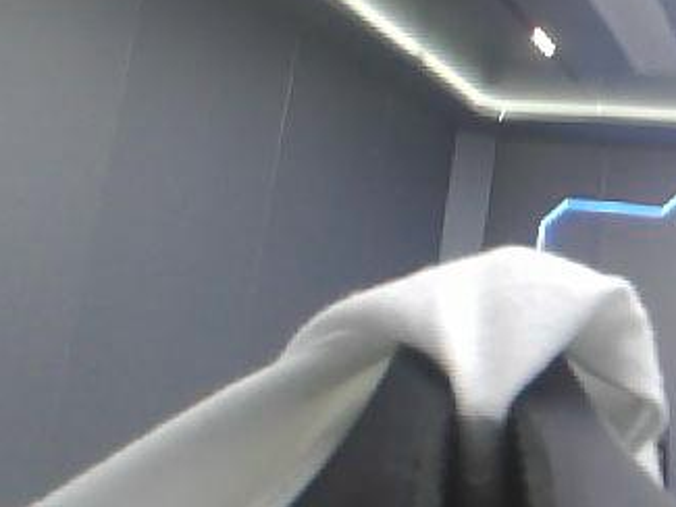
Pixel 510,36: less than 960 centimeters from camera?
yes
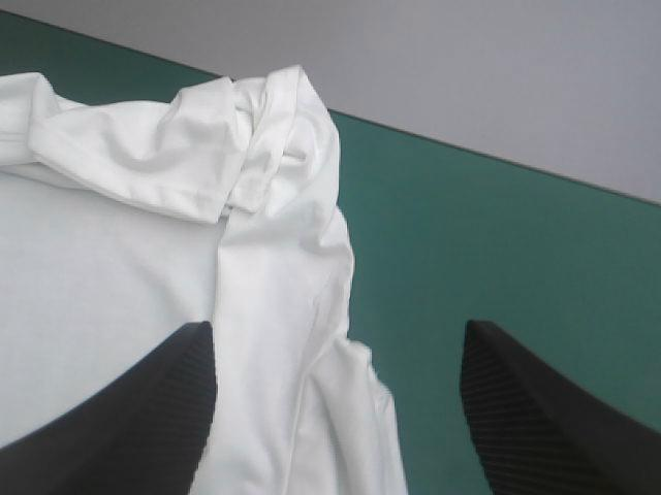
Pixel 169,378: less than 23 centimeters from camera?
yes
